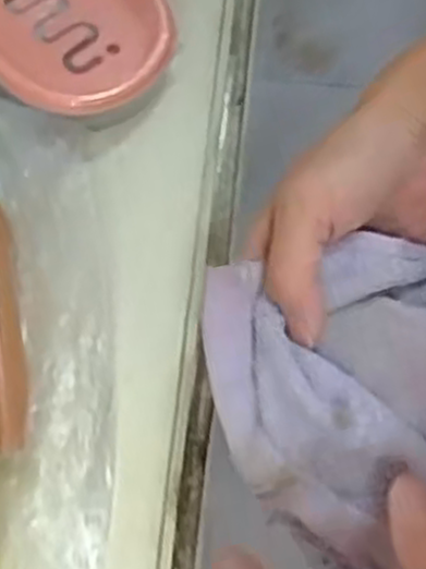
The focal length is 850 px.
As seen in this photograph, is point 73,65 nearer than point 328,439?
No

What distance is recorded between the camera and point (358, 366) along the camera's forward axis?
0.342 m

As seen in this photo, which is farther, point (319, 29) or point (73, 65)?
point (319, 29)

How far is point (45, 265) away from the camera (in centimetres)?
42.2

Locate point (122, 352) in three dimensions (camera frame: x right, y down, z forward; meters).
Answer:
(-0.048, 0.035, 0.471)

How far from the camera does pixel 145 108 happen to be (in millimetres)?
452

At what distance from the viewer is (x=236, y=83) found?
489mm

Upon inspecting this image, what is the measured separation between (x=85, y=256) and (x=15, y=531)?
121 millimetres

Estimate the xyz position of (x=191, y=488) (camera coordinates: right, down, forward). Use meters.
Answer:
(-0.010, 0.100, 0.443)

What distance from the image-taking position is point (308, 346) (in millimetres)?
340

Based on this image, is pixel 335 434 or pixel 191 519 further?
pixel 191 519

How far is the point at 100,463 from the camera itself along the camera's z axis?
1.333 feet

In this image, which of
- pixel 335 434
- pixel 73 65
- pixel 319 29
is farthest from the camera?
pixel 319 29

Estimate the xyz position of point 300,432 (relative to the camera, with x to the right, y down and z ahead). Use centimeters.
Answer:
(3.3, 5.4, 32.5)

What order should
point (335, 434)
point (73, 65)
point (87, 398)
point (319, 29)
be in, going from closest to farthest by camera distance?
1. point (335, 434)
2. point (87, 398)
3. point (73, 65)
4. point (319, 29)

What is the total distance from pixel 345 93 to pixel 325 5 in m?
0.074

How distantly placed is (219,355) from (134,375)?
0.132 meters

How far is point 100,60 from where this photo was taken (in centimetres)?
45.5

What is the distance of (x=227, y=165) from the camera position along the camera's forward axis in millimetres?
481

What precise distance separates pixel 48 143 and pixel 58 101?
22 mm

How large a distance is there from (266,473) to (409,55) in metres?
0.182

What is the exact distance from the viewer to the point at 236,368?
338 millimetres

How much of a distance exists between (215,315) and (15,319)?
0.138 metres
